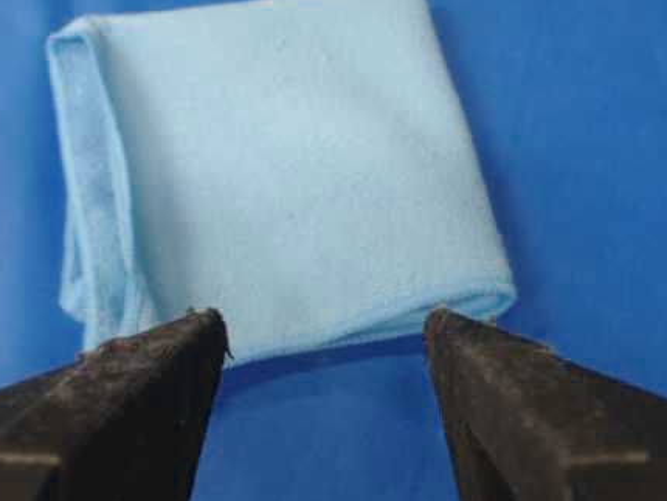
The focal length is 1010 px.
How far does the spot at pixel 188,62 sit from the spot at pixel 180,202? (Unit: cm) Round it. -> 6 cm
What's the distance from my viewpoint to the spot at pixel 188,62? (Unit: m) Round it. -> 0.38 m
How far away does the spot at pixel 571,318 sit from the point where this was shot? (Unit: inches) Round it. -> 13 in
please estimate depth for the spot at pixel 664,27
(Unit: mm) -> 396 mm
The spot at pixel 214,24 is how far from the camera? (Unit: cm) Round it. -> 39 cm
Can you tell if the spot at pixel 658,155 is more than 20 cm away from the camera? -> yes
